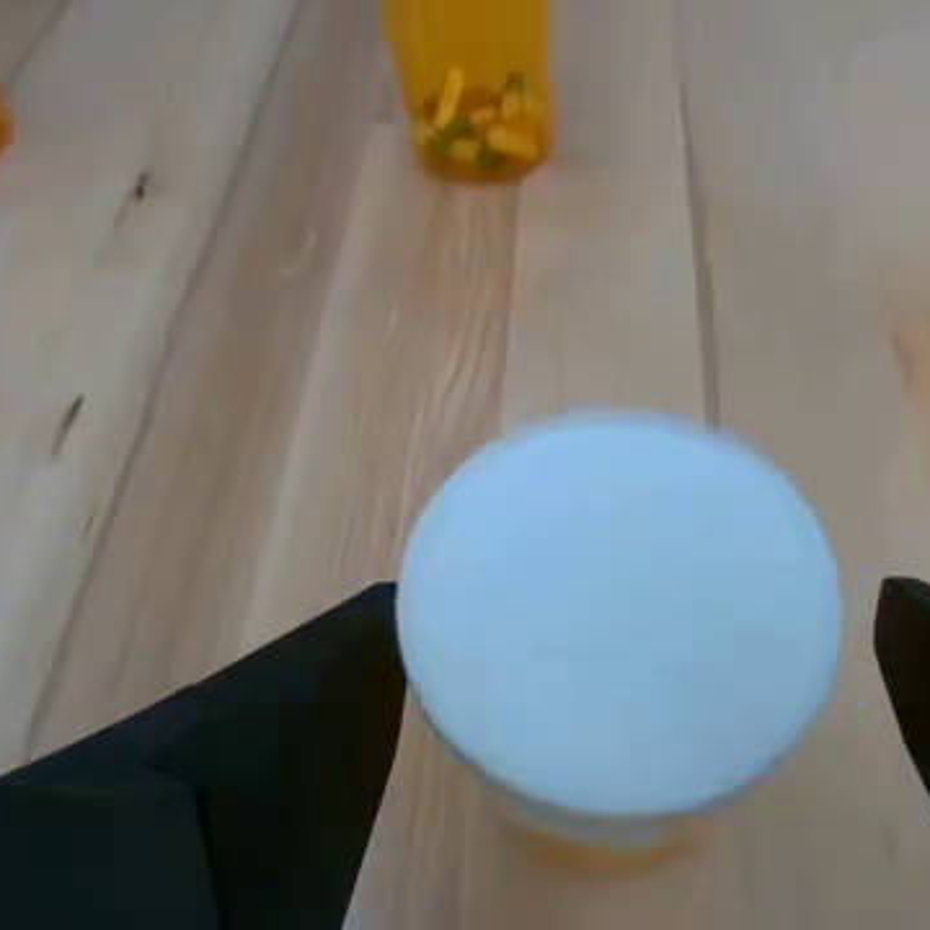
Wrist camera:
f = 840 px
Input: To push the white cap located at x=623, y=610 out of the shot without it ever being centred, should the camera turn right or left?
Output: Left
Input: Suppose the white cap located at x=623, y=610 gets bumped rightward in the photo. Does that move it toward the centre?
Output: No
